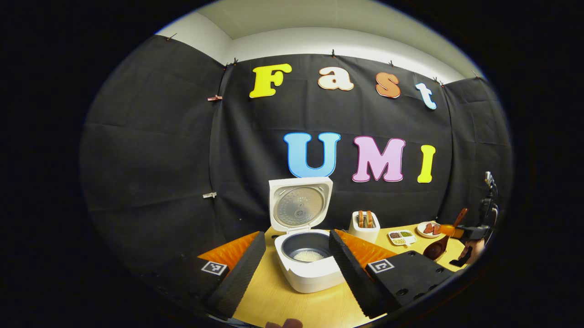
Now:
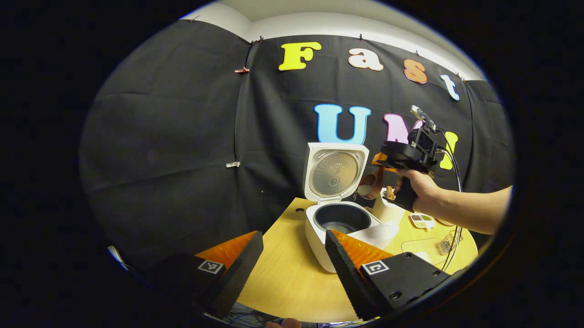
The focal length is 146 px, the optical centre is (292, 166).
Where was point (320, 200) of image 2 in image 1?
[289, 230]
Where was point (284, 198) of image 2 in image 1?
[261, 225]
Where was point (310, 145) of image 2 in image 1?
[271, 183]
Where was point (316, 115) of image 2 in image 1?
[286, 145]
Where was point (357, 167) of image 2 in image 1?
[323, 198]
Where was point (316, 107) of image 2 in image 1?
[286, 137]
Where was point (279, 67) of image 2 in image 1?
[250, 95]
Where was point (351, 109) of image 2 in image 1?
[320, 136]
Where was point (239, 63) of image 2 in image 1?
[213, 89]
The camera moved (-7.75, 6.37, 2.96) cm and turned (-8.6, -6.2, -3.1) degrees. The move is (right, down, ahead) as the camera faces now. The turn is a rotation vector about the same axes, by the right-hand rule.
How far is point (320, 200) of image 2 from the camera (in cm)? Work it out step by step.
Match in image 1: (289, 230)
Lens distortion: too large to triangulate
Depth ≈ 55.5 cm
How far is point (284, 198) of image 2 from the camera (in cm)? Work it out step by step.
Match in image 1: (261, 225)
Lens distortion: too large to triangulate
Depth ≈ 97.8 cm
